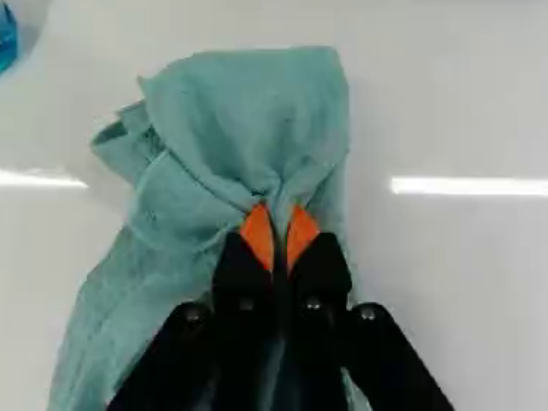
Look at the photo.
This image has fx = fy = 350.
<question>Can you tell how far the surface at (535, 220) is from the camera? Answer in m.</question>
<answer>Estimated at 0.214 m.</answer>
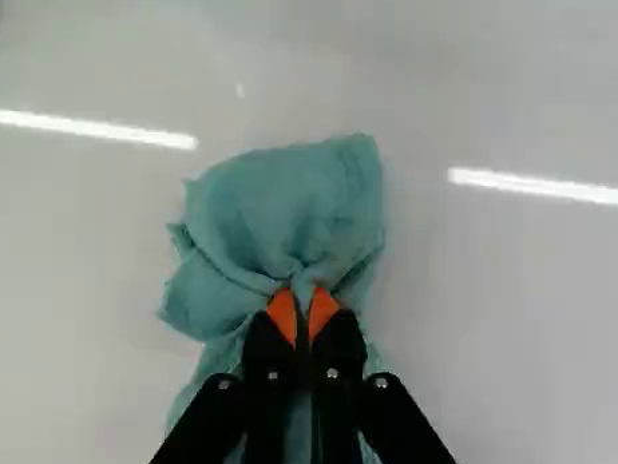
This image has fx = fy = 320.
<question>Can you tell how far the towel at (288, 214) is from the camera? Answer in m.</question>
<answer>Estimated at 0.179 m.</answer>
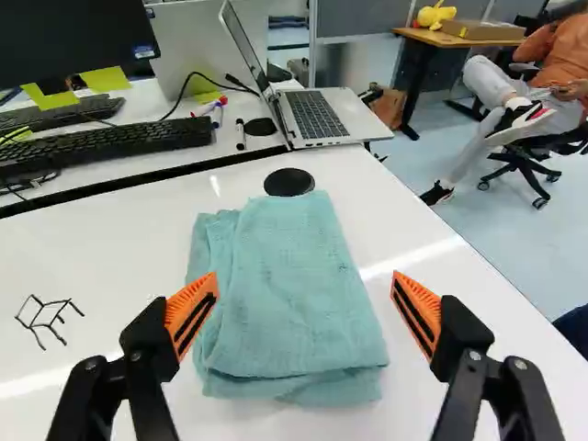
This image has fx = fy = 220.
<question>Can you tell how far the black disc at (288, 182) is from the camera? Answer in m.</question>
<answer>Estimated at 0.392 m.</answer>
